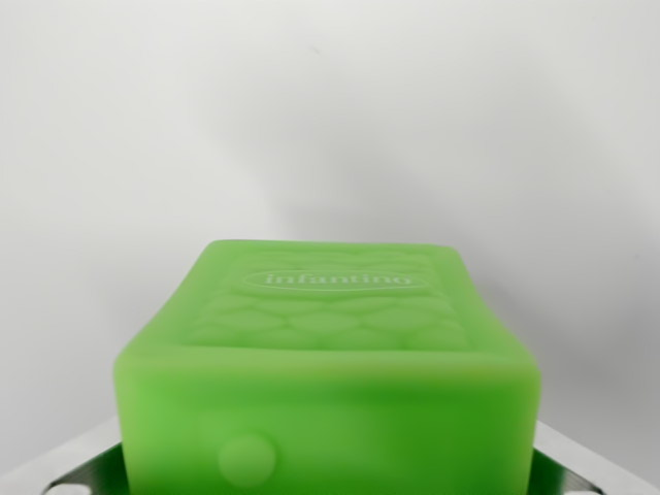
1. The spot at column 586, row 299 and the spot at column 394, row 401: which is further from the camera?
The spot at column 586, row 299
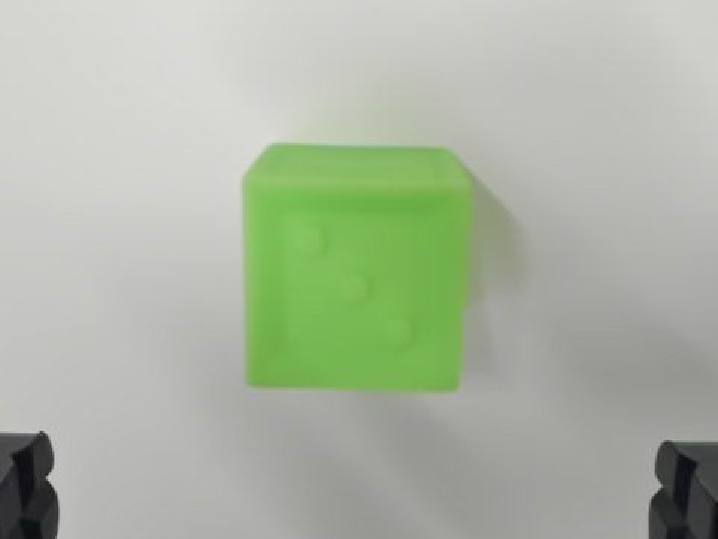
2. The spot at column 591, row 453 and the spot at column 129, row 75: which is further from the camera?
The spot at column 591, row 453
